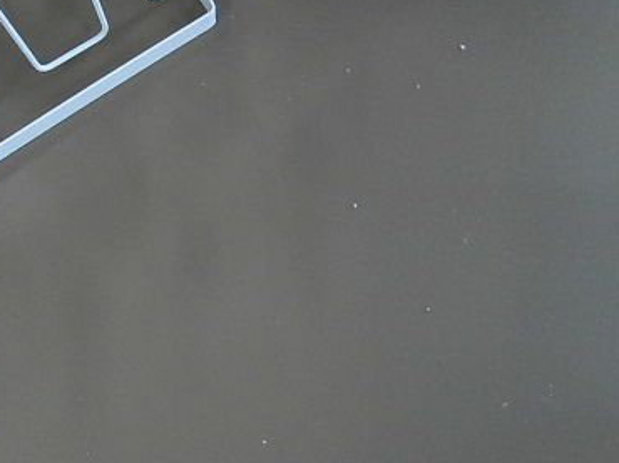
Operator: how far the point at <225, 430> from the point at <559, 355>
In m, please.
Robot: That's roughly 0.174 m.
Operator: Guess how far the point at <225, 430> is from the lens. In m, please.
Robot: Around 0.382 m.
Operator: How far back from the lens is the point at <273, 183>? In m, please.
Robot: It's roughly 0.420 m from the lens.
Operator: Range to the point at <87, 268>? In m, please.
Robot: 0.398 m from the camera.
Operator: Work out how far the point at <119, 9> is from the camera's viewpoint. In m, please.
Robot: Estimated at 0.438 m.
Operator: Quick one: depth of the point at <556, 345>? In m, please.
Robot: I'd say 0.410 m.
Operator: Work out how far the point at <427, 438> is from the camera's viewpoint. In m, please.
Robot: Depth: 0.391 m.
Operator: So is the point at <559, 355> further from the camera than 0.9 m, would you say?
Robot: No.
